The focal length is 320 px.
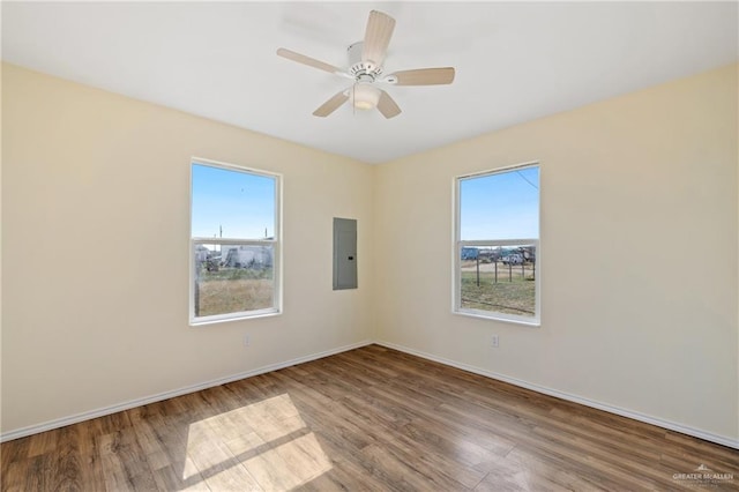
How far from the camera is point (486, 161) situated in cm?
353

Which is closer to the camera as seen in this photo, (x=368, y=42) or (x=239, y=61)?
(x=368, y=42)

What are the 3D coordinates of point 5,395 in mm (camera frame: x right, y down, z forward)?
(-2497, 1025, 2219)

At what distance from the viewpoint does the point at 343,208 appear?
4.37m

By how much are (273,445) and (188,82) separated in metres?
2.74

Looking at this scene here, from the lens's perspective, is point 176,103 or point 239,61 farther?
point 176,103

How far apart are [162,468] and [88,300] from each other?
1422mm

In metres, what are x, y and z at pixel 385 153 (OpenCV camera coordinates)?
(0.20, -1.21, 4.20)

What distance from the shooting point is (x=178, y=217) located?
298 centimetres

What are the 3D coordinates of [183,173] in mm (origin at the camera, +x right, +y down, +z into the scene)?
(-1741, -674, 3021)

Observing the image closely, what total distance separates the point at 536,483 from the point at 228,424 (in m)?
2.12

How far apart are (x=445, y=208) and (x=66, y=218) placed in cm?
352

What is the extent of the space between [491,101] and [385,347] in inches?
129

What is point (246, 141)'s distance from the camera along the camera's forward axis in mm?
3445

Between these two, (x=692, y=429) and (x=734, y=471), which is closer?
(x=734, y=471)

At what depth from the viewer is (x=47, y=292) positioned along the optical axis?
2.37m

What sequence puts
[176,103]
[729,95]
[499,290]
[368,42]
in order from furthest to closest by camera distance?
[499,290], [176,103], [729,95], [368,42]

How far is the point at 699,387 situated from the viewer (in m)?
2.31

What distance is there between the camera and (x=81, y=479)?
1.86m

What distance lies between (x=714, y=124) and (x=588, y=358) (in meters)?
1.97

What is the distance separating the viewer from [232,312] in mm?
3412

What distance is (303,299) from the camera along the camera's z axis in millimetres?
3900

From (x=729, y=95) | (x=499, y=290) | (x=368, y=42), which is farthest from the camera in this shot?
(x=499, y=290)
